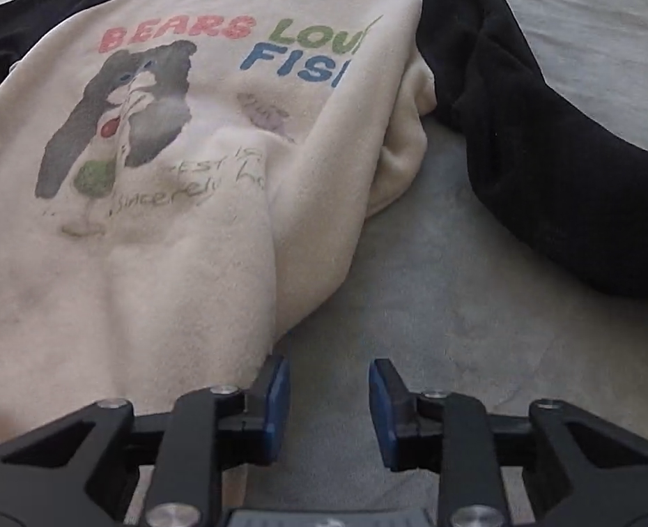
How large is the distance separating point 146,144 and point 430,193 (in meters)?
0.14

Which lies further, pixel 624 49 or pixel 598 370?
pixel 624 49

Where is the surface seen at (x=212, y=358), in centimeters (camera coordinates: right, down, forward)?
(-3.3, 2.8, 15.0)

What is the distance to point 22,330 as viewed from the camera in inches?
7.73

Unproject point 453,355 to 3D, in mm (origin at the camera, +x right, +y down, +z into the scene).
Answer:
(50, 36, 194)

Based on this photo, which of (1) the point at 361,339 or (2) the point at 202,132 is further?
(2) the point at 202,132

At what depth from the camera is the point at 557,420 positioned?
80 millimetres

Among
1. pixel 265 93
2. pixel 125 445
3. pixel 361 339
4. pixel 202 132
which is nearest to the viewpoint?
pixel 125 445

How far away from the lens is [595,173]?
20.1 centimetres

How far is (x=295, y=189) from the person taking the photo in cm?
20.3

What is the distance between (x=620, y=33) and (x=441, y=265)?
0.850 feet

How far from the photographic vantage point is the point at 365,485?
170 mm

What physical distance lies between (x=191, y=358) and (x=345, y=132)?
122mm

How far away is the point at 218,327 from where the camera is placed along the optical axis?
156 mm

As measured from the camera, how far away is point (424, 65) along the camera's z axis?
26.5cm

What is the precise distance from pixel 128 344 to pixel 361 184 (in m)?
0.11

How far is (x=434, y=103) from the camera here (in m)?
0.26

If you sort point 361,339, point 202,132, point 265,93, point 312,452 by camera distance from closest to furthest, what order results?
point 312,452
point 361,339
point 202,132
point 265,93

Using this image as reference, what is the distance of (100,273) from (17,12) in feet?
0.98

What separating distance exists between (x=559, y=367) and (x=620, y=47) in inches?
10.03

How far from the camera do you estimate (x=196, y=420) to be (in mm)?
84

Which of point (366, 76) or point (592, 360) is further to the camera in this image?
point (366, 76)

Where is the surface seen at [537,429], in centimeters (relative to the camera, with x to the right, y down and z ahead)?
(3.7, 2.9, 8.1)
